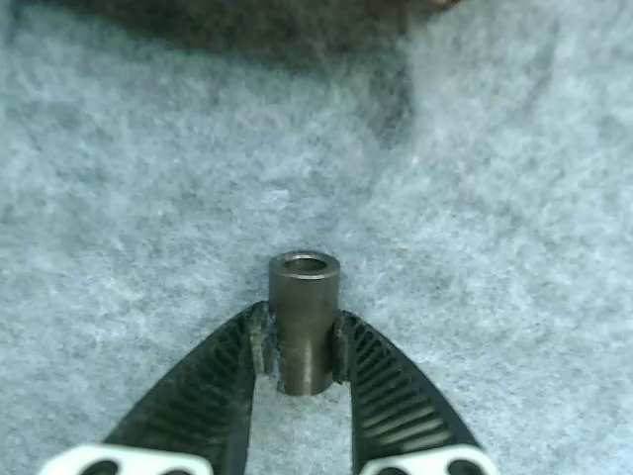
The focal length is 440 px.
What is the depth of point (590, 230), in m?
0.109
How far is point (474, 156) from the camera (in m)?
0.105
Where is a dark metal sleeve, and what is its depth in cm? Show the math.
Position in the image: (304, 276)
Edges: (304, 251), (304, 394)
Size in pixels = 394 - 251 = 143 px
True size: about 3.6 cm
Depth = focal length * true size / size in pixels = 440 * 3.6 / 143 = 11.1 cm
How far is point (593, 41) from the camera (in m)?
0.097
